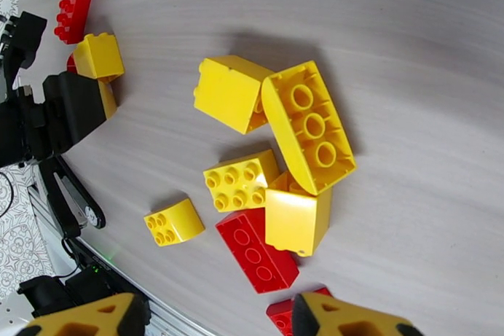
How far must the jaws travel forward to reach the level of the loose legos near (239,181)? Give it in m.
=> 0.111 m.
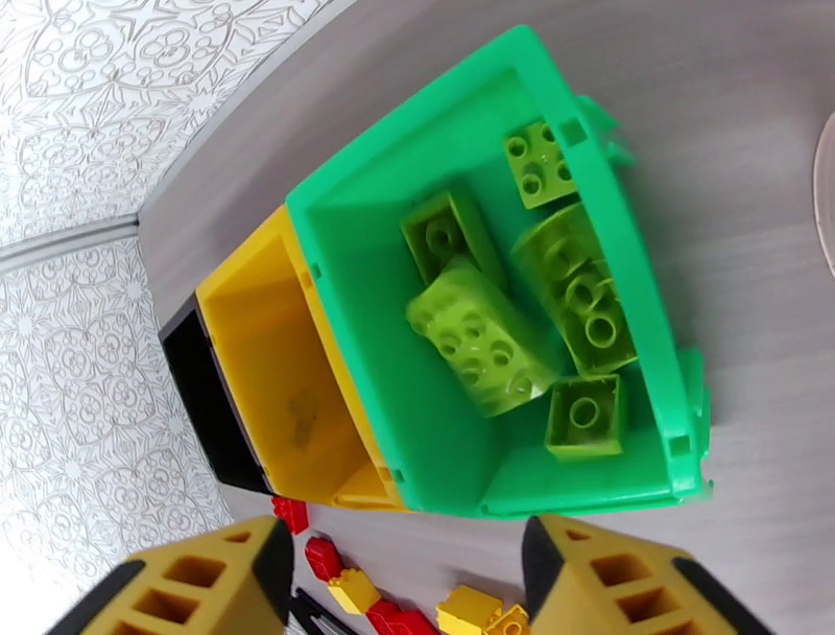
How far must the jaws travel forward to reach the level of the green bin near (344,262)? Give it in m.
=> 0.109 m.
